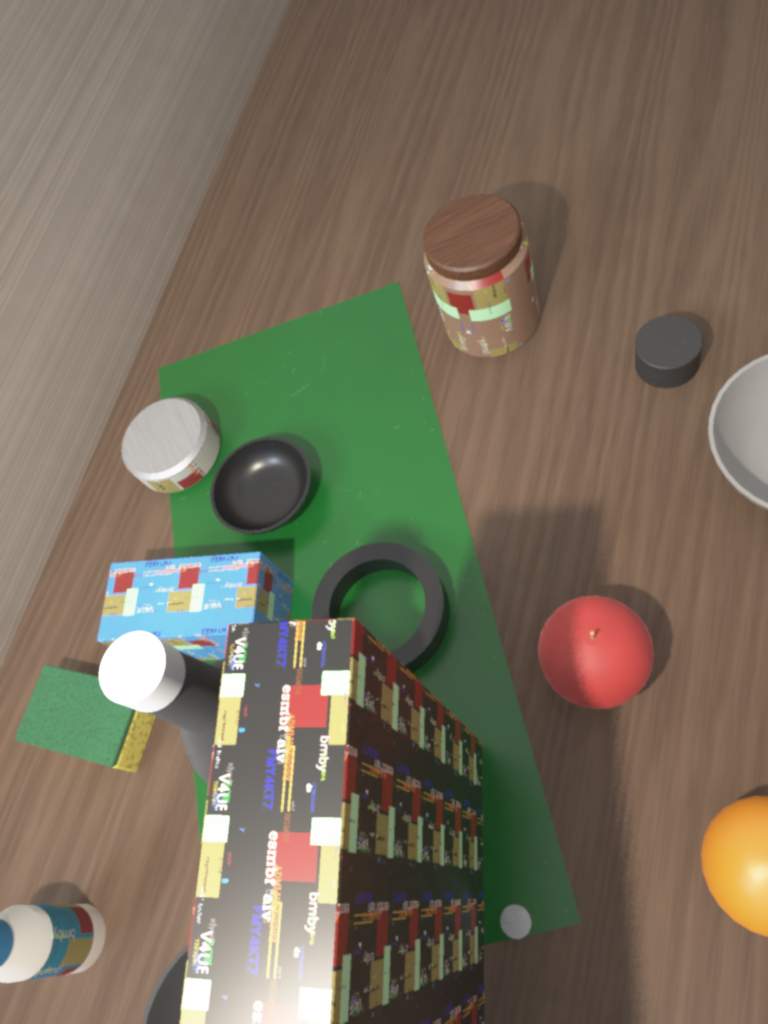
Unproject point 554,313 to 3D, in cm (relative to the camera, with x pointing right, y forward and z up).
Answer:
(15.0, 71.3, 17.5)

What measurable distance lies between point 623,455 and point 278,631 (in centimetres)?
40.5

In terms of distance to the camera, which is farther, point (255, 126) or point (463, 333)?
point (255, 126)

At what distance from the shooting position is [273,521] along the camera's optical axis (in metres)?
0.694

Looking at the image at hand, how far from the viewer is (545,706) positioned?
57.7 centimetres

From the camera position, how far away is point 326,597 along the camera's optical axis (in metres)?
0.630

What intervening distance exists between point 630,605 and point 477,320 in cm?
25.7

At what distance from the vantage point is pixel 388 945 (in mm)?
323

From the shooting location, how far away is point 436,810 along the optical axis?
1.387 feet

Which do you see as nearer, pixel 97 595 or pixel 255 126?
pixel 97 595

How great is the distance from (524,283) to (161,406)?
0.341 metres

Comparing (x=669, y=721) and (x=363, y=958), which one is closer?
(x=363, y=958)

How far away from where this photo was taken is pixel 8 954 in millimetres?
512

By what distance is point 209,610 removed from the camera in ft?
1.974

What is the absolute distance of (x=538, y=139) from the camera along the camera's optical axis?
0.803m

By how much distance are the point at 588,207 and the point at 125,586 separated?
53.2 centimetres

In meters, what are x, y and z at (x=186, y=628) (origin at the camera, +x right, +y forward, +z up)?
(-0.146, 0.601, -0.086)
